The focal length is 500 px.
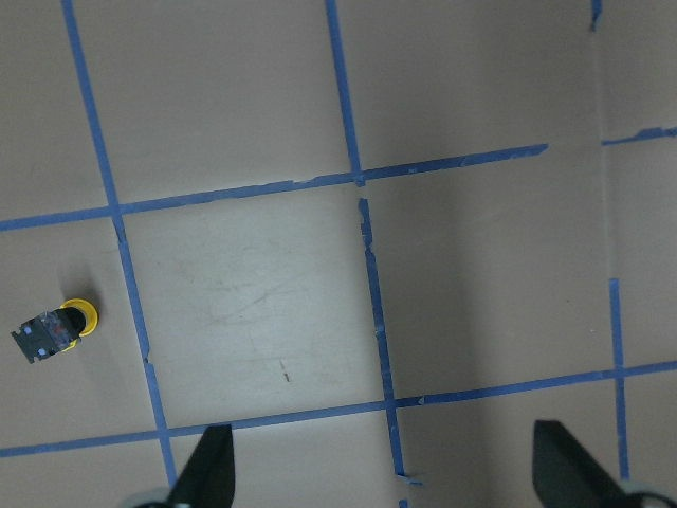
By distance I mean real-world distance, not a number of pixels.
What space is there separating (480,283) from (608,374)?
16.8cm

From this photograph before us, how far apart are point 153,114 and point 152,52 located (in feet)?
0.179

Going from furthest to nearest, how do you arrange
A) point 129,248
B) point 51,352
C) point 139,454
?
point 139,454 → point 129,248 → point 51,352

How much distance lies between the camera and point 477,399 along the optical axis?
1.682ft

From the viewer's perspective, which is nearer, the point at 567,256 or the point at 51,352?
the point at 51,352

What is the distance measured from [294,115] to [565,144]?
255 millimetres

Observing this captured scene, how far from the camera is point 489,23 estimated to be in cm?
44.5

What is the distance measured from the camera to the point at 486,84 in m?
0.455

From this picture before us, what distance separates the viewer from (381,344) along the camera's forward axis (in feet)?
1.643

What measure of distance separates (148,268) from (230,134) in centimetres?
15.3

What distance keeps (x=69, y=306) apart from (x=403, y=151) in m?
0.352

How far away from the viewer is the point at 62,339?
1.433 ft

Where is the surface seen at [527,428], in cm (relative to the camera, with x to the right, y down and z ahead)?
(18.9, 18.3, 51.9)

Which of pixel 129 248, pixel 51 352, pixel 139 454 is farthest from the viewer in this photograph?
pixel 139 454

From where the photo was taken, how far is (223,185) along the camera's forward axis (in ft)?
1.539

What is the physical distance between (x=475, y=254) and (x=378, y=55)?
0.208 m

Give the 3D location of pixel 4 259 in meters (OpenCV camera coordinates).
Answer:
(-0.333, 0.005, 0.479)

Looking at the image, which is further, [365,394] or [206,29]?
[365,394]

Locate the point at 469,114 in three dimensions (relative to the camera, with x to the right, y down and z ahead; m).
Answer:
(0.113, -0.130, 0.460)

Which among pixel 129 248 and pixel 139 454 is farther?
pixel 139 454

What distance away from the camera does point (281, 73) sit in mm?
450

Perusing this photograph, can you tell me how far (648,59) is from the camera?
45.2 cm

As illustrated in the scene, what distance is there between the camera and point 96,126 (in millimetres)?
457
